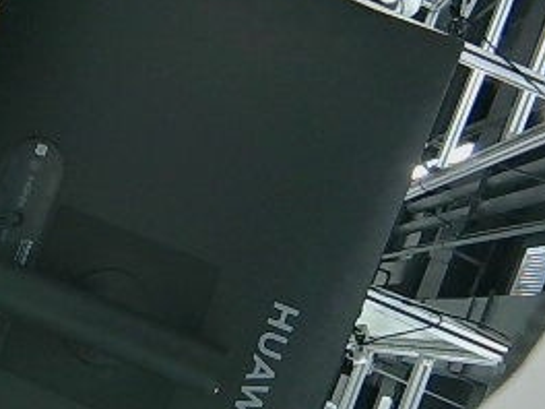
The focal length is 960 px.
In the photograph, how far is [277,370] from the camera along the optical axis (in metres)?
0.65

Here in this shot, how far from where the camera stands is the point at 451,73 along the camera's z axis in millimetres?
679

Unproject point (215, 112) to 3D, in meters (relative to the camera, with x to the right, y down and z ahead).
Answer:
(-0.039, -0.063, 0.662)

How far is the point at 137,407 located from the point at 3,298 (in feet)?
0.44

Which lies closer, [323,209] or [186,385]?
[186,385]

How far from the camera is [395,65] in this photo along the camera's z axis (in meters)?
0.68

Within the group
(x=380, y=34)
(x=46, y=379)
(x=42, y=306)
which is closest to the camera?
(x=42, y=306)

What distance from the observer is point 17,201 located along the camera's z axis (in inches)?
25.23

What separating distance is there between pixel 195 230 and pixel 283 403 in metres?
0.13

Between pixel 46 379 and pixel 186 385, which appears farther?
pixel 46 379

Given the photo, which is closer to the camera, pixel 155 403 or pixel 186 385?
pixel 186 385

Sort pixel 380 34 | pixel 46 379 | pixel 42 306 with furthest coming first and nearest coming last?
pixel 380 34 → pixel 46 379 → pixel 42 306

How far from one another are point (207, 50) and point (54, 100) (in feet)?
0.37

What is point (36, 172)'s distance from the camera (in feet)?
2.12

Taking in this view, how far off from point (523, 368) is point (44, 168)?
0.59 metres

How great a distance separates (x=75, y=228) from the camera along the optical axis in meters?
0.65

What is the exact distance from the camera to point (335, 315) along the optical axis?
2.139 feet

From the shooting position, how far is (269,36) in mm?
671

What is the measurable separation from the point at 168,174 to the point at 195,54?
0.09m

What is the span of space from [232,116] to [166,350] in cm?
17.6

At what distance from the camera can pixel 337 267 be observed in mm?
656

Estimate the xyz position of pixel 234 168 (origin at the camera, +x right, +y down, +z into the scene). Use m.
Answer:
(-0.026, -0.025, 0.658)

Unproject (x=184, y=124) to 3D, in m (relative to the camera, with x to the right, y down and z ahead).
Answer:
(-0.060, -0.055, 0.659)
